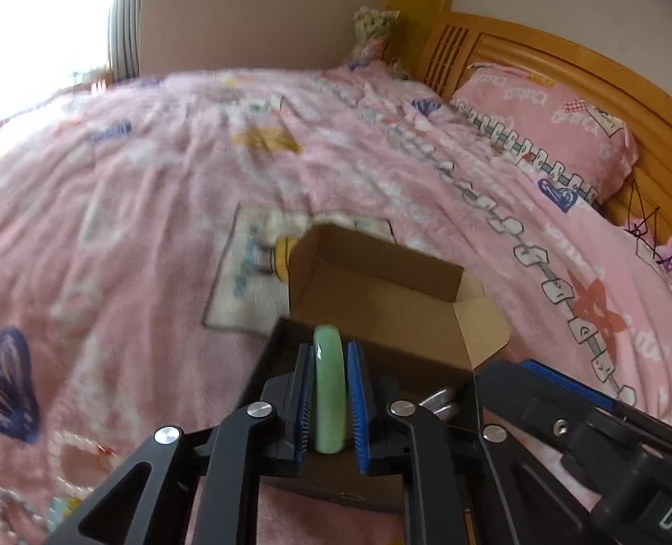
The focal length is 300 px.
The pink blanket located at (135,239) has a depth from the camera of 25.3 centimeters.
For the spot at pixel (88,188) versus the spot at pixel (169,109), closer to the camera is the spot at pixel (88,188).
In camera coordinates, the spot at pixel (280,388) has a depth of 9.4 centimeters.
